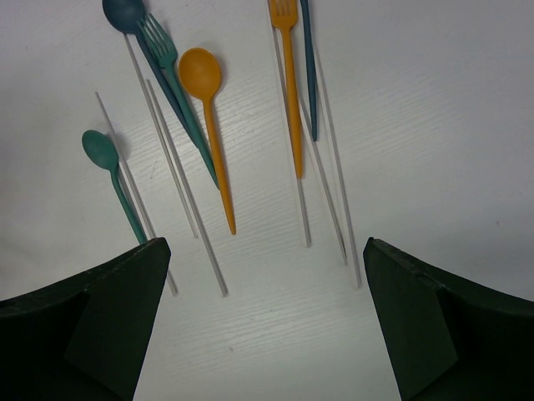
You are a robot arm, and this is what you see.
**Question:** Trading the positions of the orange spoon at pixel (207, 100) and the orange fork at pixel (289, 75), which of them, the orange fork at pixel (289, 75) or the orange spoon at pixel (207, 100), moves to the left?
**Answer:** The orange fork

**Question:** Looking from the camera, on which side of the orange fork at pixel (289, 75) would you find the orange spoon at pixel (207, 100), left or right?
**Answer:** Left

